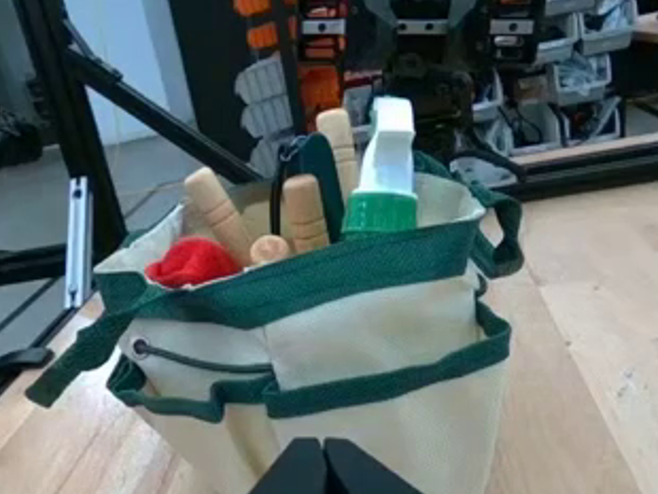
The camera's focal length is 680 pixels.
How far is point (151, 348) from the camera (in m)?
0.273
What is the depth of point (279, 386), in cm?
24.4
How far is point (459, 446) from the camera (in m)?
0.275
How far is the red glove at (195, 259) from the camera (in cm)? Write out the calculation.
Physical size: about 3.7 cm
Endpoints: (148, 268), (227, 254)
Size in pixels = sqrt((227 - 148)^2 + (268 - 254)^2) = 80 px
Depth = focal length * physical size / size in pixels = 680 * 3.7 / 80 = 31.4 cm
